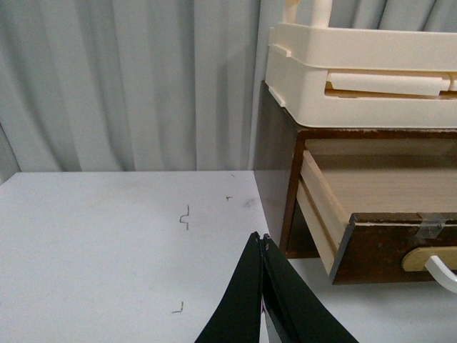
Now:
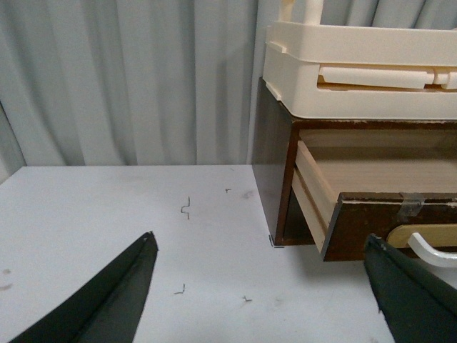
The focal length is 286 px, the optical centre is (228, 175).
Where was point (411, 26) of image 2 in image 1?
[420, 27]
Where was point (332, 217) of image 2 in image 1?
[343, 239]
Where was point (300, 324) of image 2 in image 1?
out of view
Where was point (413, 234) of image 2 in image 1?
[431, 257]
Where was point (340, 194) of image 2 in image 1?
[353, 214]
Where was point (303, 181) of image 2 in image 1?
[309, 195]
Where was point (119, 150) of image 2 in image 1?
[116, 155]
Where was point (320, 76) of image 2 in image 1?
[328, 83]
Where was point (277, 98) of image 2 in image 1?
[281, 105]
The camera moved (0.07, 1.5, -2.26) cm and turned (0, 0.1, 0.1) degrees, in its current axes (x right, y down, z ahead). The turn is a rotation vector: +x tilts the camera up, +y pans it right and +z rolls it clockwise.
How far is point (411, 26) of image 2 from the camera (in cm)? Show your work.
Same point in image 1: (420, 27)
Lens distortion: small
Corrected for the turn = (420, 27) rotated by (0, -0.1, -0.1) degrees = (419, 27)
Parallax in x = 419 - 411 = 8 px, too small to triangulate
Estimated depth: about 57.3 cm
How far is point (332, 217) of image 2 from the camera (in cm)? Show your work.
Same point in image 1: (343, 239)
Lens distortion: small
Corrected for the turn = (343, 239) rotated by (0, -0.1, -0.1) degrees = (343, 239)
Parallax in y = 239 - 217 = 22 px
Pixels from centre = 239 - 175 = 64 px
Depth = (focal length * move down - pixels from centre * move ahead) / parallax = (286 * 1.5 - 64 * (-2.26)) / 22 = (429 - (-144.64)) / 22 = 573.64 / 22 = 26.1 cm
